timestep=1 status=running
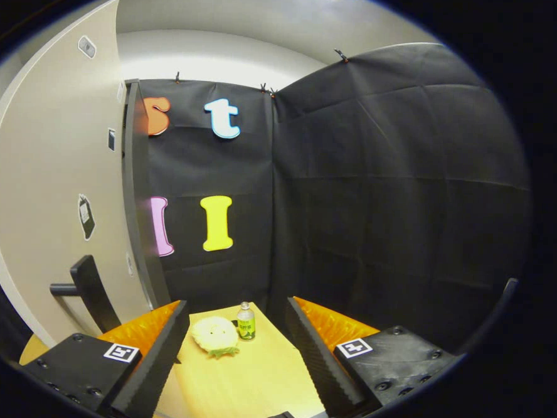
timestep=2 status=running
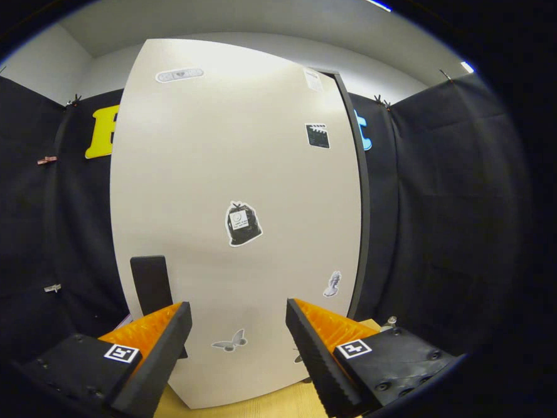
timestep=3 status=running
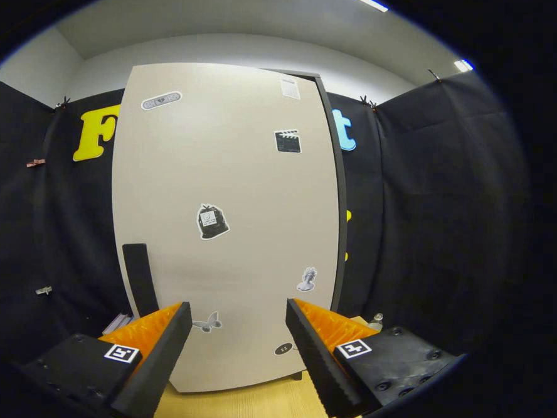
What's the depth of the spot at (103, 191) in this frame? 655 mm
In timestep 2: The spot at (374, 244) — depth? 1152 mm
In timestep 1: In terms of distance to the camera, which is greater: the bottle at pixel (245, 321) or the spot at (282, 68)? The spot at (282, 68)
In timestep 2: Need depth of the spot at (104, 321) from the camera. 611 mm
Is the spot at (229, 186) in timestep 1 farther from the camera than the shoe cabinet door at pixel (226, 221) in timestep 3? Yes
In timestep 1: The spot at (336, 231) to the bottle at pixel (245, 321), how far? 621 mm
